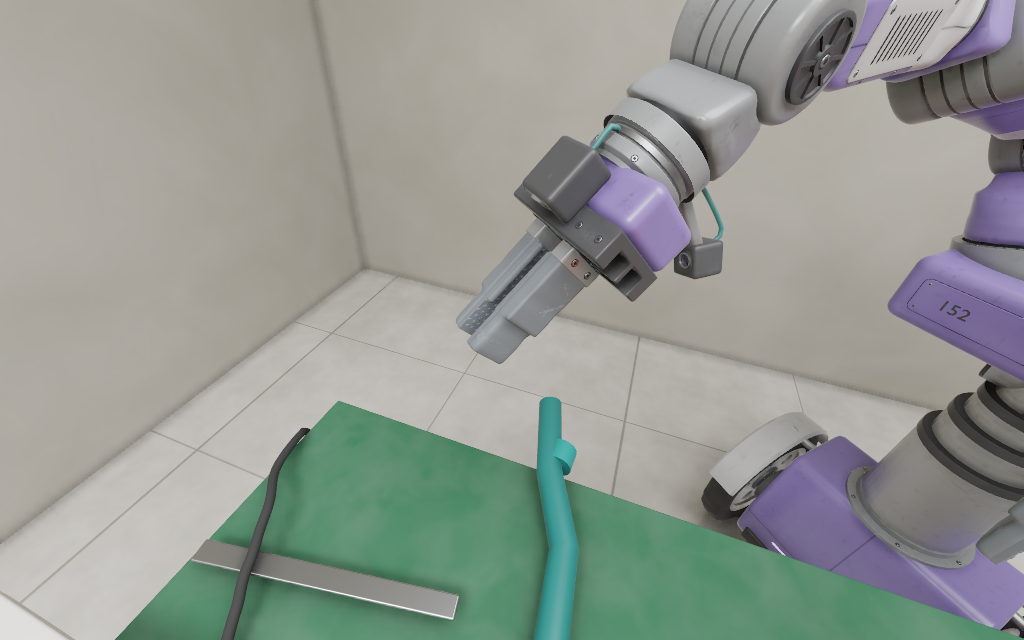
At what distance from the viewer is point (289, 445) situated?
0.414 meters

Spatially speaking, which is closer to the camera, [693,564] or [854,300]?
[693,564]

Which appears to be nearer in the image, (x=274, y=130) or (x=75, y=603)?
(x=75, y=603)

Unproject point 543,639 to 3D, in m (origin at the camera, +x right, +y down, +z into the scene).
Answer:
(0.023, 0.228, 0.292)

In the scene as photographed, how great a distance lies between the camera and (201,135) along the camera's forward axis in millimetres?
1200

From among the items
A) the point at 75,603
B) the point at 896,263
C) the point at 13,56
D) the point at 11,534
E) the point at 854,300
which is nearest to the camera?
the point at 13,56

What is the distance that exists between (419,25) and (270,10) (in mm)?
466

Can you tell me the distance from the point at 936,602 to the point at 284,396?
65.95 inches

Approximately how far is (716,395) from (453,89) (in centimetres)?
146.2

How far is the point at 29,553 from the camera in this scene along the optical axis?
983mm

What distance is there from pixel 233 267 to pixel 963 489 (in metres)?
1.880

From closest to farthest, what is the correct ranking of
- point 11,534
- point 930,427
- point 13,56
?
point 930,427, point 13,56, point 11,534

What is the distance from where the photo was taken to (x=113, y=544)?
3.308 feet

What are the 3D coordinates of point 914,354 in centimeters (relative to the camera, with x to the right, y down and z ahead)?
(139.9, 12.0, 141.8)

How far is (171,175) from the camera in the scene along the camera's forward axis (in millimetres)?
1151

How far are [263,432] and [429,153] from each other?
1160mm

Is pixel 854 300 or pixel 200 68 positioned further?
pixel 854 300

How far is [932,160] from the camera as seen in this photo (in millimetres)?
1117

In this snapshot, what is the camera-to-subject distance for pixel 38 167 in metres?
0.899

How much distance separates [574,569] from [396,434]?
228mm

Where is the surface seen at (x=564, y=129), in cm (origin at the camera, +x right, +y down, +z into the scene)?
(17.9, -65.1, 139.4)

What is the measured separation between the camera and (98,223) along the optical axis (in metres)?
1.023

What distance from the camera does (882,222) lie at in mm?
1235
